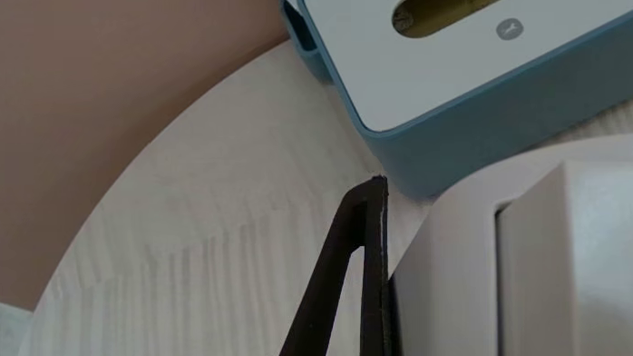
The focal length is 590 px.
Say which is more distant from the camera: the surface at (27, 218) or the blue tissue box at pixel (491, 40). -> The surface at (27, 218).
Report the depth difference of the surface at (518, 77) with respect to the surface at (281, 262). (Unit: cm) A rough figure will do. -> About -9 cm.
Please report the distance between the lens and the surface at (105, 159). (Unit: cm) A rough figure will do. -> About 53 cm.
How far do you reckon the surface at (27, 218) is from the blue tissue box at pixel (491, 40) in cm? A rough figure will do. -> About 46 cm.
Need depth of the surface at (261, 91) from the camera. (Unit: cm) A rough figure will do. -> About 44 cm.
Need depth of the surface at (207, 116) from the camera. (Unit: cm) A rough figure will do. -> About 45 cm.
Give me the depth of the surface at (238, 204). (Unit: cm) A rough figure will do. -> About 40 cm.
